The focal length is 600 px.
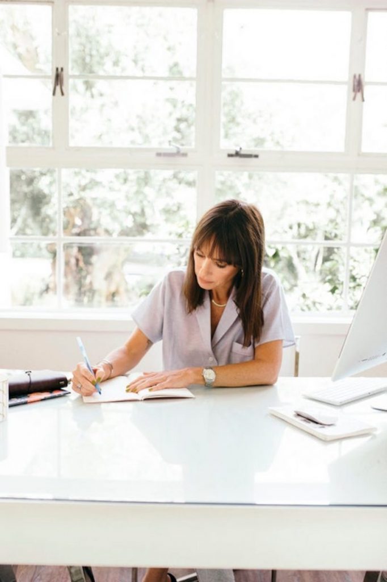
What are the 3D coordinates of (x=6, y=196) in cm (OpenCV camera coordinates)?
(-92, -46, 295)

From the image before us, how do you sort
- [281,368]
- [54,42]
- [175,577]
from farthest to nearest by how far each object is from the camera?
1. [54,42]
2. [281,368]
3. [175,577]

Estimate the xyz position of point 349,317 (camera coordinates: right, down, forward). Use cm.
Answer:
(79, 14, 306)

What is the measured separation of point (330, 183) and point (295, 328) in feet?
2.48

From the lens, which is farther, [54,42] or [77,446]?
[54,42]

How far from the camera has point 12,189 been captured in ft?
9.89

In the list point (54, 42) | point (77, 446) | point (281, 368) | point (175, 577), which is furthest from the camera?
point (54, 42)

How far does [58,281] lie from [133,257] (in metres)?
0.39

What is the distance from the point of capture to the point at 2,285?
3.04 m

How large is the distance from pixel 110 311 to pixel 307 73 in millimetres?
1531

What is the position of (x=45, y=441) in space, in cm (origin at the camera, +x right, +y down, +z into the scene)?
(-31, 32, 126)

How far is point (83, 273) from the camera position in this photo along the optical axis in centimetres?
305

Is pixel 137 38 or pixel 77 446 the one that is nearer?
pixel 77 446

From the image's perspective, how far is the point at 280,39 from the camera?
2938 mm

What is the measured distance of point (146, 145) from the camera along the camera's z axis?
2965 mm

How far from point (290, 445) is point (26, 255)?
6.95 ft

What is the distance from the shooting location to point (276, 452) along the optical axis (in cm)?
123

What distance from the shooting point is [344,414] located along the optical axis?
5.03 feet

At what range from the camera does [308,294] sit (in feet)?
10.1

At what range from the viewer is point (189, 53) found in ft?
9.61

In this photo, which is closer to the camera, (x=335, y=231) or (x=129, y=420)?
(x=129, y=420)

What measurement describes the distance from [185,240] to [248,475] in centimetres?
201

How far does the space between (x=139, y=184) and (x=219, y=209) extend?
3.95 feet
